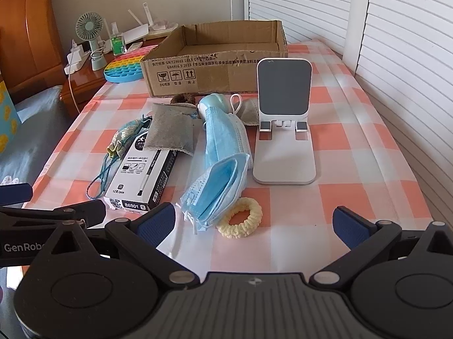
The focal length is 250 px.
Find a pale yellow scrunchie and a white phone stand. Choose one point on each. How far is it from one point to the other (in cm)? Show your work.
Pale yellow scrunchie: at (240, 217), depth ≈ 24.5 cm
White phone stand: at (282, 134), depth ≈ 33.3 cm
Difference across the image ≈ 10.5 cm
Depth difference = 33.3 − 24.5 = 8.8 cm
Straight-line distance = √(difference across the image² + depth difference²) = √(10.5² + 8.8²) = 13.7 cm
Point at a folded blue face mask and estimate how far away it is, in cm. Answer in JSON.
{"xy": [218, 187], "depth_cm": 24.1}
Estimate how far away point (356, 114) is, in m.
0.372
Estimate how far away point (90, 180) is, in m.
0.287
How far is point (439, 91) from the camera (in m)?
0.332
